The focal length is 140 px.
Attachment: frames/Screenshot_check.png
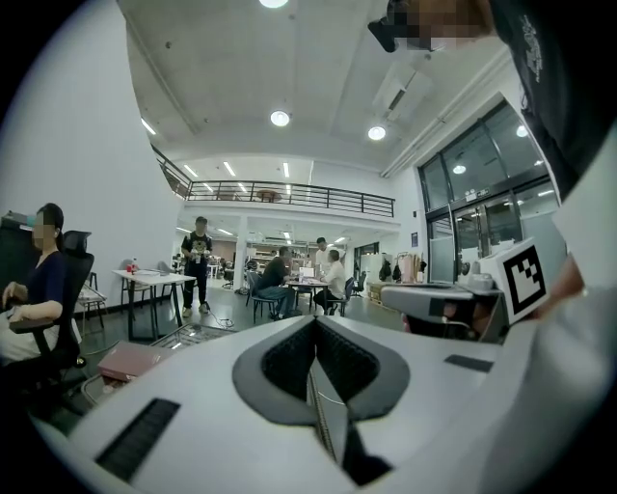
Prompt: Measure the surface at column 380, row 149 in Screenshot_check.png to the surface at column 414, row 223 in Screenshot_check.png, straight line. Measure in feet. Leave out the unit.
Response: 10.1

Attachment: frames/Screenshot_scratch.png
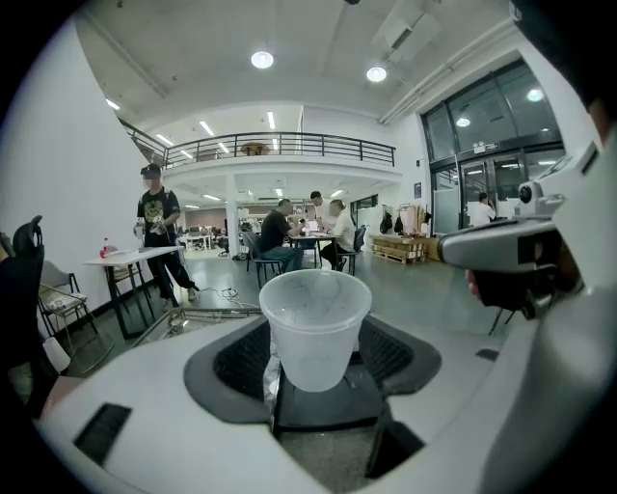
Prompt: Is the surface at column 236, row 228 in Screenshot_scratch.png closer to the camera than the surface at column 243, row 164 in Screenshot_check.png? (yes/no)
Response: yes

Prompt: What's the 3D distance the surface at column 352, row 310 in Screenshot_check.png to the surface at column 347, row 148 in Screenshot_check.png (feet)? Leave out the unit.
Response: 17.0

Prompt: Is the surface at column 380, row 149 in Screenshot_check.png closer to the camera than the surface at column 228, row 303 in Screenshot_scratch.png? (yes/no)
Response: no

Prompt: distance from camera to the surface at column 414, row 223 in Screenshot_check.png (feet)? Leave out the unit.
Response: 12.8

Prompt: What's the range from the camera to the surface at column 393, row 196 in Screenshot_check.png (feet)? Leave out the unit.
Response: 16.0

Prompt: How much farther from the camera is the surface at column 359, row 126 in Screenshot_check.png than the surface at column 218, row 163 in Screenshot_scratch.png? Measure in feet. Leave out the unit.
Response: 2.6

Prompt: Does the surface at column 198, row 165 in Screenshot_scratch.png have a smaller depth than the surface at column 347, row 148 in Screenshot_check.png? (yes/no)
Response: yes

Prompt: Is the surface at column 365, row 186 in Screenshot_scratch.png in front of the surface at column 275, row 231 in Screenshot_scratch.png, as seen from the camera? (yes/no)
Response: no

